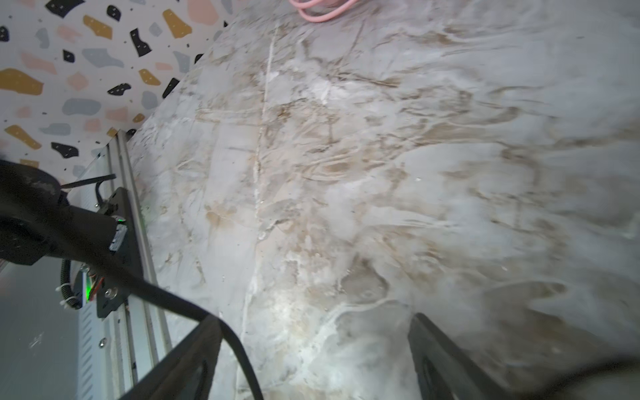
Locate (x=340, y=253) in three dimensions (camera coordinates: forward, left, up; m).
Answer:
(0.184, -0.021, -0.042)

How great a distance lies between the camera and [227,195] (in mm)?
271

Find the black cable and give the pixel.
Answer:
(166, 296)

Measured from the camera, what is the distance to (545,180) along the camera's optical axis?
14.4cm

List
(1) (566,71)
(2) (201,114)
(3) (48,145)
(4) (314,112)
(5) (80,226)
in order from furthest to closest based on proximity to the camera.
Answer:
(3) (48,145) > (2) (201,114) > (5) (80,226) > (4) (314,112) > (1) (566,71)

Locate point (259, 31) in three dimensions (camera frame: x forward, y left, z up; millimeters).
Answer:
(400, 99, 277)

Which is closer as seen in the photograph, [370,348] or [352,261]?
[370,348]

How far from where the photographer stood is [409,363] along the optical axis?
0.455 feet

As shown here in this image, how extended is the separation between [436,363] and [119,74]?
0.671 m

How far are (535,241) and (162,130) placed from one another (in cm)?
52.6

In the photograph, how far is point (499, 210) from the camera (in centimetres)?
14.9

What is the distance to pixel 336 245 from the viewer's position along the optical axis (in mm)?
188

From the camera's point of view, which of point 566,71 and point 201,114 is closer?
point 566,71

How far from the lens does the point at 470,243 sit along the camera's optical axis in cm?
14.9

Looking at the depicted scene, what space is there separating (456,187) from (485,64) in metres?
0.110

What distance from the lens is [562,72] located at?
0.537 feet

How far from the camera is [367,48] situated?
0.859ft

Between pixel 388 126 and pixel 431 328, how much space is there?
0.169m
